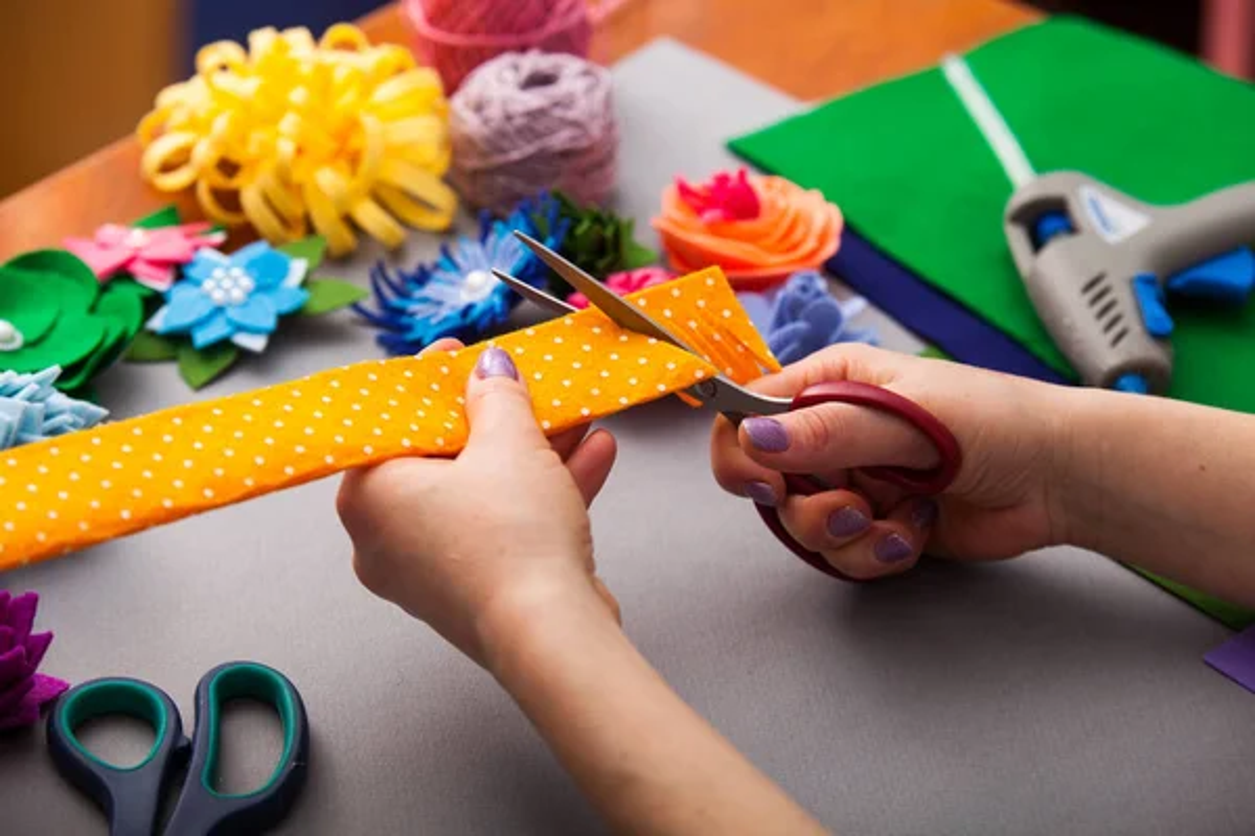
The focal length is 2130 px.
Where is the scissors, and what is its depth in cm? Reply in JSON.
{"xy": [762, 404], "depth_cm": 67.6}
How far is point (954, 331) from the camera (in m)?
0.823
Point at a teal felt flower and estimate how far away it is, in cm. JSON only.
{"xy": [237, 306], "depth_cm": 79.3}
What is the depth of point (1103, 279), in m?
0.800
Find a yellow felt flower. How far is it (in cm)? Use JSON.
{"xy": [306, 136], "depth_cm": 83.3}
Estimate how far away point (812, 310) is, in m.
0.769
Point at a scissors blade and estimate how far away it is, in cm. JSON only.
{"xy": [645, 327], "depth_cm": 68.5}
